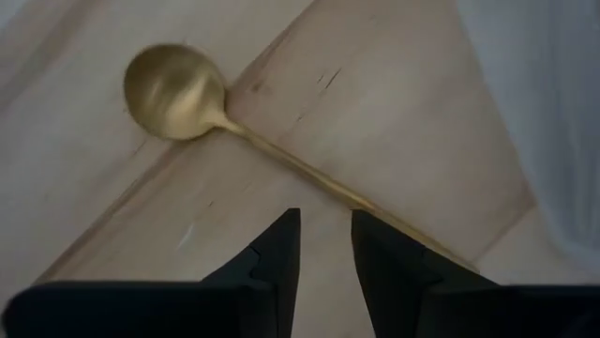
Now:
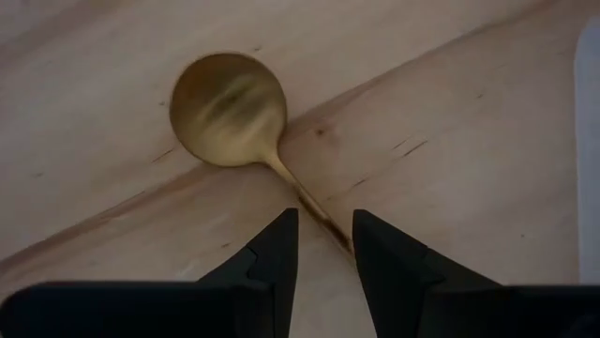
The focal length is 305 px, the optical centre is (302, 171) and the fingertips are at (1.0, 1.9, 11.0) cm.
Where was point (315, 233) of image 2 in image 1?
[280, 170]
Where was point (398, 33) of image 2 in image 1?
out of view
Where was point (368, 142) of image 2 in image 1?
[296, 83]
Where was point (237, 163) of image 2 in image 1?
[200, 133]
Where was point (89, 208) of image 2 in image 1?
[96, 209]
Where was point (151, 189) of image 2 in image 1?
[140, 176]
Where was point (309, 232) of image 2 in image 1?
[274, 171]
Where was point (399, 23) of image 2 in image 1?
out of view
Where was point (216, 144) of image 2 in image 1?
[177, 123]
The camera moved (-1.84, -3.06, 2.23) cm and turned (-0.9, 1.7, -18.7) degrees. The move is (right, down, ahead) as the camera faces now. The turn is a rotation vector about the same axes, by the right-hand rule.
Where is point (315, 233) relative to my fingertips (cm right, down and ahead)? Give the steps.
Same point in image 1: (280, 170)
Lens distortion: small
Without the rotation = (280, 170) rotated by (0.9, -1.7, 18.7) degrees = (273, 157)
Shift in y = 157 - 233 = -76 px
Pixels from centre = 157 - 171 = -14 px
Depth = (focal length * move down - pixels from centre * move ahead) / shift = (305 * (-3.06) - (-14) * 2.23) / (-76) = (-933.3 - (-31.22)) / (-76) = -902.08 / (-76) = 11.9 cm
Right of the camera = (x - centre x) * depth / focal length = (315 - 302) * 11.9 / 305 = 0.5 cm
Down from the camera = (y - centre y) * depth / focal length = (233 - 171) * 11.9 / 305 = 2.4 cm
From the fingertips = (right, down, depth) - fingertips = (0.5, 2.4, 11.9) - (1.0, 1.9, 11.0) = (-0.5, 0.5, 0.9) cm
Between the fingers? maybe
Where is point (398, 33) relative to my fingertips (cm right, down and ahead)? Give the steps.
Same point in image 1: out of view, so can't triangulate
Estimated depth ≈ 11.4 cm
Right of the camera = (x - centre x) * depth / focal length = (398 - 302) * 11.4 / 305 = 3.6 cm
Down from the camera = (y - centre y) * depth / focal length = (33 - 171) * 11.4 / 305 = -5.2 cm
From the fingertips = (right, down, depth) - fingertips = (3.6, -5.2, 11.4) - (1.0, 1.9, 11.0) = (2.6, -7.1, 0.4) cm
Between the fingers? no
